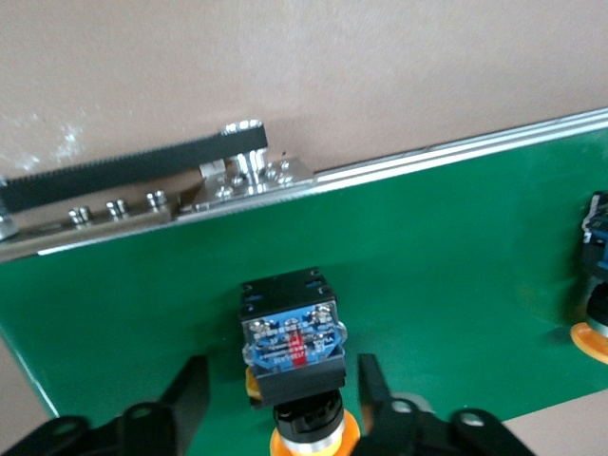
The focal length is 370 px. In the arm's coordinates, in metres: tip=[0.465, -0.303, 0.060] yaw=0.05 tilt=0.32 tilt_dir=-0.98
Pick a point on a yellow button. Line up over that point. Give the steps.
Yellow button: at (291, 332)
Going straight down, the gripper lands at: (283, 371)
Gap right in the picture: about 0.002 m
Gap up in the picture: about 0.036 m
Picture right, in the arm's axes = (cos(yaw), sin(yaw)) = (cos(0.05), sin(0.05)) = (0.999, 0.050)
Picture up, in the arm's axes = (-sin(yaw), cos(yaw)) = (-0.050, 0.999)
Move = gap right * picture right + gap up * picture up = 0.002 * (0.999, 0.050) + 0.036 * (-0.050, 0.999) = (0.000, 0.036) m
Target = tip + move = (0.465, -0.303) + (0.000, 0.036) = (0.465, -0.267) m
Length of the move = sqrt(0.000^2 + 0.036^2) = 0.036 m
Lined up before moving (within 0.02 m)? 0.036 >= 0.02, so no
